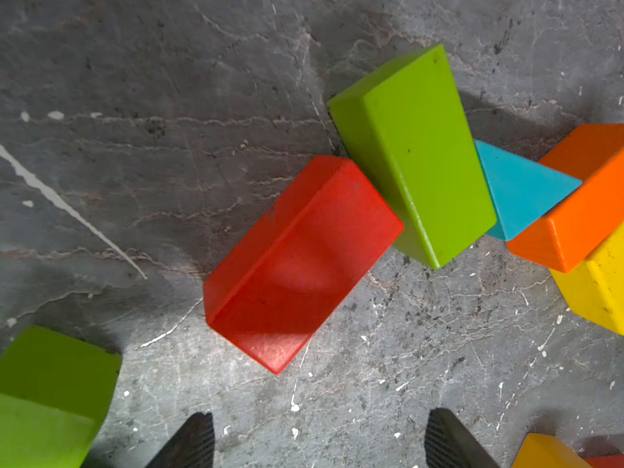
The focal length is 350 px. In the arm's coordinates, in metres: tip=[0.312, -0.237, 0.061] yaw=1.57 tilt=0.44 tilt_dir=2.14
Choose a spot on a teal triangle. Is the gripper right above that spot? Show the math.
Teal triangle: at (526, 185)
Going straight down, the gripper lands at: (276, 350)
Gap right in the image ≈ 0.083 m
Gap up in the image ≈ 0.060 m
Image right, in the arm's axes = (cos(yaw), sin(yaw)) = (cos(1.57), sin(1.57)) = (0.001, 1.000)
Image up, in the arm's axes = (-sin(yaw), cos(yaw)) = (-1.000, 0.001)
Move = gap right × image right + gap up × image up = 0.083 × (0.001, 1.000) + 0.060 × (-1.000, 0.001) = (-0.060, 0.083) m
Target = tip + move = (0.312, -0.237) + (-0.060, 0.083) = (0.252, -0.154) m
Distance to move = √((-0.060)² + 0.083²) = 0.102 m
Lined up (within 0.02 m)? 0.102 ≥ 0.02, so no
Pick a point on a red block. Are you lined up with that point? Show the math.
Red block: at (308, 250)
Going straight down, the gripper lands at: (276, 350)
Gap right in the image ≈ 0.003 m
Gap up in the image ≈ 0.046 m
Image right, in the arm's axes = (cos(yaw), sin(yaw)) = (cos(1.57), sin(1.57)) = (0.001, 1.000)
Image up, in the arm's axes = (-sin(yaw), cos(yaw)) = (-1.000, 0.001)
Move = gap right × image right + gap up × image up = 0.003 × (0.001, 1.000) + 0.046 × (-1.000, 0.001) = (-0.046, 0.003) m
Target = tip + move = (0.312, -0.237) + (-0.046, 0.003) = (0.266, -0.234) m
Distance to move = √((-0.046)² + 0.003²) = 0.046 m
Lined up (within 0.02 m)? 0.046 ≥ 0.02, so no
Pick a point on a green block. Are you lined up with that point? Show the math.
Green block: at (39, 403)
Going straight down, the gripper lands at: (276, 350)
Gap right in the image ≈ -0.067 m
Gap up in the image ≈ 0.015 m, ignoring height (the point only appears below the landing spot because of the viewpoint)
Image right, in the arm's axes = (cos(yaw), sin(yaw)) = (cos(1.57), sin(1.57)) = (0.001, 1.000)
Image up, in the arm's axes = (-sin(yaw), cos(yaw)) = (-1.000, 0.001)
Move = gap right × image right + gap up × image up = -0.067 × (0.001, 1.000) + 0.015 × (-1.000, 0.001) = (-0.015, -0.067) m
Target = tip + move = (0.312, -0.237) + (-0.015, -0.067) = (0.297, -0.304) m
Distance to move = √((-0.015)² + (-0.067)²) = 0.069 m
Lined up (within 0.02 m)? 0.069 ≥ 0.02, so no
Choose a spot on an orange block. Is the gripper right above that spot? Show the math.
Orange block: at (606, 155)
Going straight down, the gripper lands at: (276, 350)
Gap right in the image ≈ 0.128 m
Gap up in the image ≈ 0.069 m
Image right, in the arm's axes = (cos(yaw), sin(yaw)) = (cos(1.57), sin(1.57)) = (0.001, 1.000)
Image up, in the arm's axes = (-sin(yaw), cos(yaw)) = (-1.000, 0.001)
Move = gap right × image right + gap up × image up = 0.128 × (0.001, 1.000) + 0.069 × (-1.000, 0.001) = (-0.069, 0.128) m
Target = tip + move = (0.312, -0.237) + (-0.069, 0.128) = (0.243, -0.109) m
Distance to move = √((-0.069)² + 0.128²) = 0.145 m
Lined up (within 0.02 m)? 0.145 ≥ 0.02, so no
